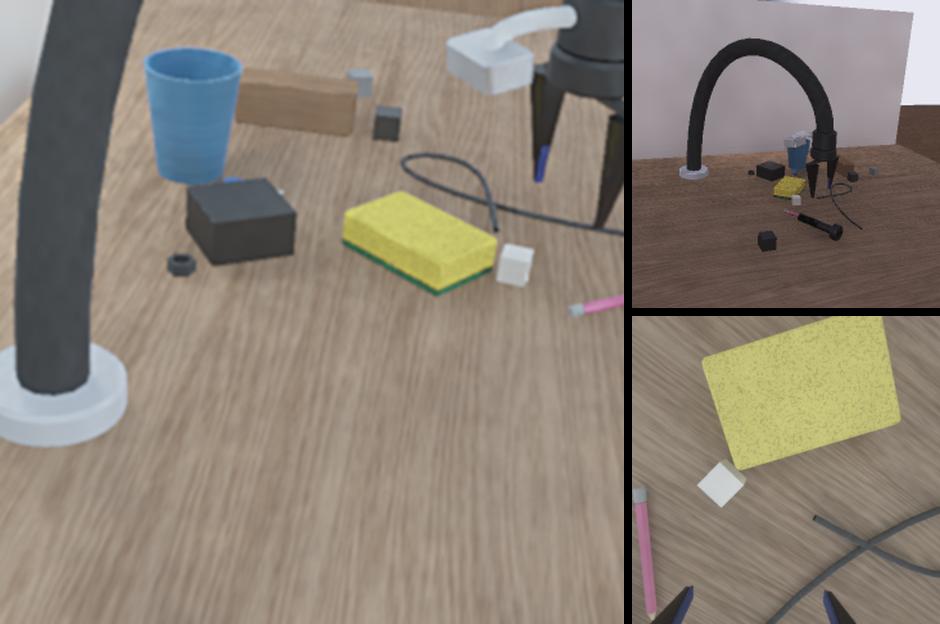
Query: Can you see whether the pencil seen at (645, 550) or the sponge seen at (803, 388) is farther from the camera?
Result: pencil
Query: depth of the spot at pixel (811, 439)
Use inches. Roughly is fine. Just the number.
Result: 5
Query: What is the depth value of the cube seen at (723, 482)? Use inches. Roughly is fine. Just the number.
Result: 5
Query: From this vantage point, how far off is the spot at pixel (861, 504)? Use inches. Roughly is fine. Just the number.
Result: 7
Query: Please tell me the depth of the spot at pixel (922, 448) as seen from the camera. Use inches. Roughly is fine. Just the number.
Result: 6
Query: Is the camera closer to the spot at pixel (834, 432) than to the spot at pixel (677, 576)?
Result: yep
